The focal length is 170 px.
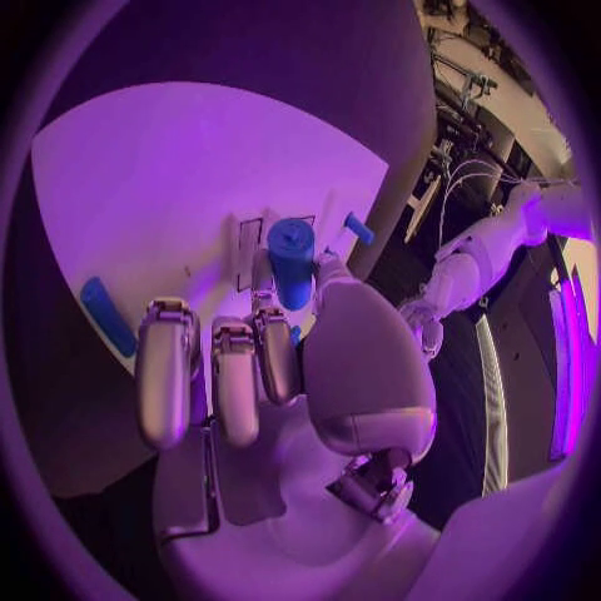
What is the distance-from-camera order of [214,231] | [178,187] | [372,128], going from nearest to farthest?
[178,187] → [214,231] → [372,128]

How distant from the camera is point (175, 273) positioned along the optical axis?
3.91 inches

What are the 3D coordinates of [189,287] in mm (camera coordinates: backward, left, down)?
(-115, 83, -7)

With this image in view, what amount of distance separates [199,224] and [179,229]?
14 mm

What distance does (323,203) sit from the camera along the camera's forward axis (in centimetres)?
17.6

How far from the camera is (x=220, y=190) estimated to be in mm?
93

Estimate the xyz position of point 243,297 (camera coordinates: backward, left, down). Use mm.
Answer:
(-172, 56, -2)

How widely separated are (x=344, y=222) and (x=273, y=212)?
13.1 centimetres

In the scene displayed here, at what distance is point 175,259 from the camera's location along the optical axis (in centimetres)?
9.5

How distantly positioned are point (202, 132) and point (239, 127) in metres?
0.023

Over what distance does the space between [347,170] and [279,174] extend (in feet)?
0.331

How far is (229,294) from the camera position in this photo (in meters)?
0.154

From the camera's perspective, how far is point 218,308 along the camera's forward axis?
0.153 m

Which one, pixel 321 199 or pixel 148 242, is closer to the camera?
pixel 148 242

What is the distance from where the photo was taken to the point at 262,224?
0.120 m

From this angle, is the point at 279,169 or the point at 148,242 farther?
the point at 279,169

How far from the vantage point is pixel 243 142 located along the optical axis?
8.4cm

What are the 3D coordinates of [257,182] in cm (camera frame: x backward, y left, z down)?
(-10.9, 2.9, -6.8)

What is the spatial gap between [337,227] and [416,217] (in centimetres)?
141.5

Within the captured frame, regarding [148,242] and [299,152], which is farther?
[299,152]

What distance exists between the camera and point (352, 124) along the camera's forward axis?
0.133 m

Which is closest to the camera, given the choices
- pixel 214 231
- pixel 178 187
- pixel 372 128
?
pixel 178 187

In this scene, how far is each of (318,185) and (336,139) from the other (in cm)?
4.2
